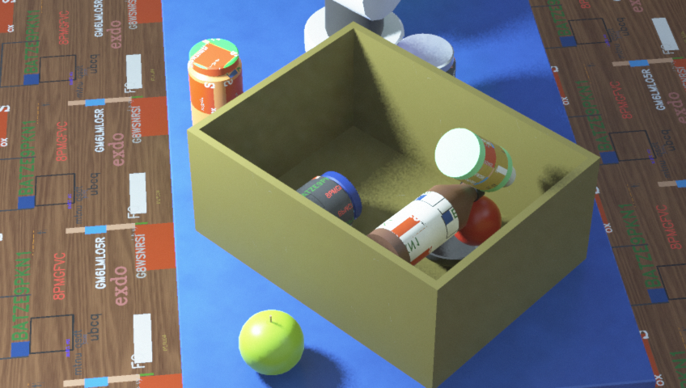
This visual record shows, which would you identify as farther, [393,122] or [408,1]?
[408,1]

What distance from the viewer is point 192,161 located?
2.03 m

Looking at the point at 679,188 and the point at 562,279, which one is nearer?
the point at 562,279

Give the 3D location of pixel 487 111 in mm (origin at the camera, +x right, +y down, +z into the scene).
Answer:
(180, -102, 2047)

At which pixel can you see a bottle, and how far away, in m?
(474, 161), 1.901 m

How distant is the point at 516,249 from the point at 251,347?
32.6 cm

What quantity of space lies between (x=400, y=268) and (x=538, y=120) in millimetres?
527

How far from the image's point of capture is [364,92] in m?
2.21

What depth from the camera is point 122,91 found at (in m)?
3.36

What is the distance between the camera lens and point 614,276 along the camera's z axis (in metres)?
2.05

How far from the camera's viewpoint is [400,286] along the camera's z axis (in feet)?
6.06

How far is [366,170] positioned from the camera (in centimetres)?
219.5

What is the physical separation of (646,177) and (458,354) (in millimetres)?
1346

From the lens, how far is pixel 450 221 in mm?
1950

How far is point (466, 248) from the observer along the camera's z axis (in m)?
2.08

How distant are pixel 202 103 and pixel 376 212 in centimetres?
27.4

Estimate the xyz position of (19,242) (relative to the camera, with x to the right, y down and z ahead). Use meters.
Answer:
(-0.598, 0.089, 3.039)

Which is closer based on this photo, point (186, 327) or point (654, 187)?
point (186, 327)
